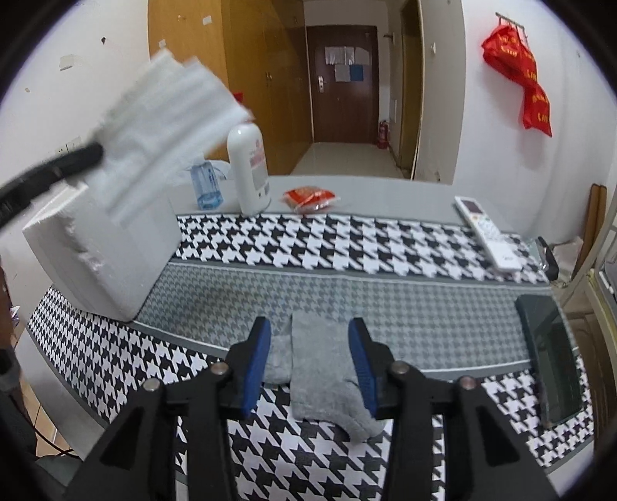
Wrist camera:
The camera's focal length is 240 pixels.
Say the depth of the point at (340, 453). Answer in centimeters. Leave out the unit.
12.6
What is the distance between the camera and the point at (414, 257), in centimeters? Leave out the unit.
27.3
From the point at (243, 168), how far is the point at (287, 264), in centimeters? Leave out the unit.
15.9
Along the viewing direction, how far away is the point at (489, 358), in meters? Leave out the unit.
0.161
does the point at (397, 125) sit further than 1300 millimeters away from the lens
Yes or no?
Yes
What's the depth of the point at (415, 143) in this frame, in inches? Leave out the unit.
87.2
